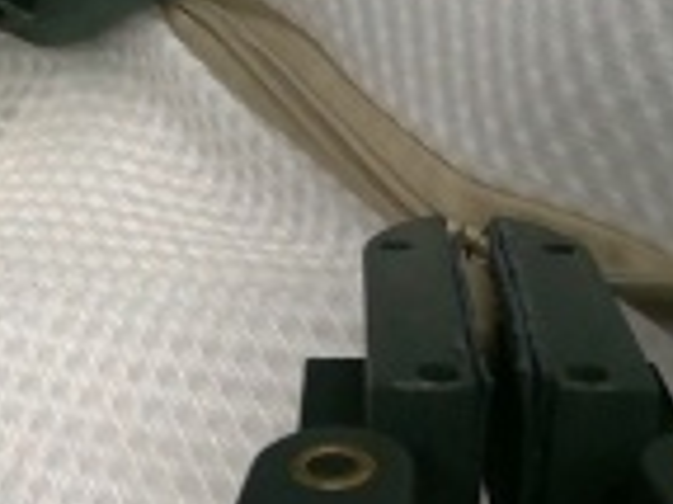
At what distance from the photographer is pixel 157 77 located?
167 mm

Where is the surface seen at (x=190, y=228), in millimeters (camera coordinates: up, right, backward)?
(3, -22, -155)

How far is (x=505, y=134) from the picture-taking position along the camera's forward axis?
124 mm

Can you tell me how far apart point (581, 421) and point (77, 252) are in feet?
0.335

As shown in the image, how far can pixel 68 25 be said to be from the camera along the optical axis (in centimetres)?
16.1

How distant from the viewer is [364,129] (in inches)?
5.64

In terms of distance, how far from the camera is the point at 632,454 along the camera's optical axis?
0.240ft

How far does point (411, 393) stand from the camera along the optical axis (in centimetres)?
7.5

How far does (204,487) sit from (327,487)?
54 mm

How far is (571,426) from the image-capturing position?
0.073 meters

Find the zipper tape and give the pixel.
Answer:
(468,242)

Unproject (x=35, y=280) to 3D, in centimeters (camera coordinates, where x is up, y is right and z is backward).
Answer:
(-0.4, -4.5, -15.5)

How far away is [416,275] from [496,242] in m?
0.011

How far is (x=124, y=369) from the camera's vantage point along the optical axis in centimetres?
13.6

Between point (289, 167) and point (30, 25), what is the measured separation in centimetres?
4.6
